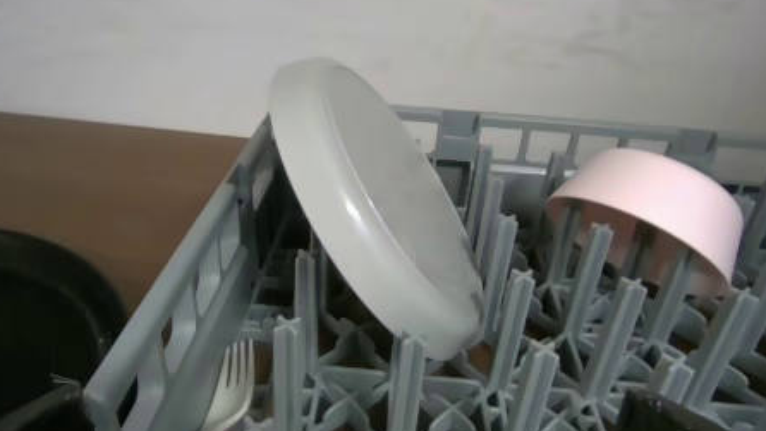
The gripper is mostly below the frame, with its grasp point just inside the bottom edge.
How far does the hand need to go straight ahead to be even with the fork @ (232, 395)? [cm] 14.7cm.
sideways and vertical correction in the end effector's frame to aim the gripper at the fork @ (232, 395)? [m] 0.064m to the left / 0.131m down.
